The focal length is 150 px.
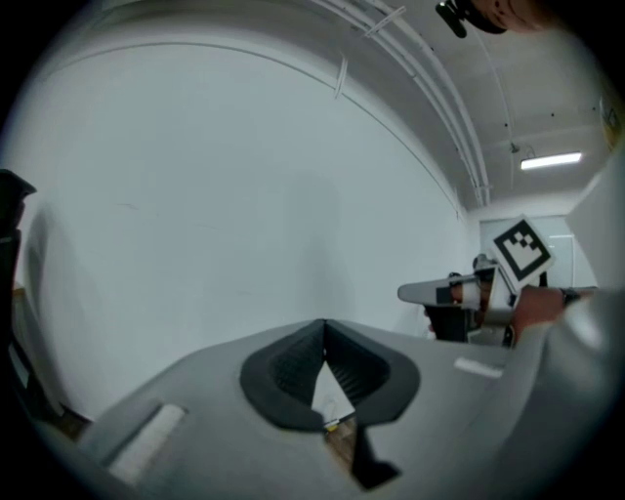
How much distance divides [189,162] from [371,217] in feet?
2.71

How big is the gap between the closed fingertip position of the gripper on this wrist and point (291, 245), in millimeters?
450

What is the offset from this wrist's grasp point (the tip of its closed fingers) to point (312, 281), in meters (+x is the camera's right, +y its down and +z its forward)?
(-0.025, 0.081, 0.477)

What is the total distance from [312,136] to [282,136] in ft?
0.49

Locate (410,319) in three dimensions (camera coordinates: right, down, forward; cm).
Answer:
(74.5, 57.0, 99.0)

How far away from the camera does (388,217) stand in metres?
0.82

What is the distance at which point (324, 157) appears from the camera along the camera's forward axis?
2.008ft

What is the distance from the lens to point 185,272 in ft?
1.21

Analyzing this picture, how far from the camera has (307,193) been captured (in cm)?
57.1

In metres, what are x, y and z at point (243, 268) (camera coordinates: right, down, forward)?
(-0.248, 0.066, 0.462)

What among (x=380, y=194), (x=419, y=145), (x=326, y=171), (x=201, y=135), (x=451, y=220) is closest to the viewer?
(x=201, y=135)

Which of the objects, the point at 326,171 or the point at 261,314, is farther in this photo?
the point at 326,171

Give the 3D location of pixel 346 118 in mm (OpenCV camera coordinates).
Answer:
(169, -761, 684)

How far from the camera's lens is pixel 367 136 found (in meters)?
0.76

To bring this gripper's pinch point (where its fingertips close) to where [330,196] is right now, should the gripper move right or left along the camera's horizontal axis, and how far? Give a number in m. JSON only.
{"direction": "right", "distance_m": 0.051}

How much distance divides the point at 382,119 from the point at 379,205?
0.77 meters

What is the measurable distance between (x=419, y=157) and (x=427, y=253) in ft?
3.05

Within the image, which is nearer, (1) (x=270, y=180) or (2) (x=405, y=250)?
(1) (x=270, y=180)

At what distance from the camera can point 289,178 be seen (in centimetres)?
53.5

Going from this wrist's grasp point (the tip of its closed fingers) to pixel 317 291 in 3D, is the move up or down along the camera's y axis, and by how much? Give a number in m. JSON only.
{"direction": "down", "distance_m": 0.126}

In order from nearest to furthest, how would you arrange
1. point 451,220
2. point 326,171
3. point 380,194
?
1. point 326,171
2. point 380,194
3. point 451,220

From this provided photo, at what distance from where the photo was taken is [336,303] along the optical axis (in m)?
0.64

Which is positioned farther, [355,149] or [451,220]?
[451,220]

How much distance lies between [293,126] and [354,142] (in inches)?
14.39

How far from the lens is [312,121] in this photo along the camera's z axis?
0.58 meters

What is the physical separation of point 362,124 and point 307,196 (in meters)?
0.69

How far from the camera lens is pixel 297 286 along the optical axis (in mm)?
555
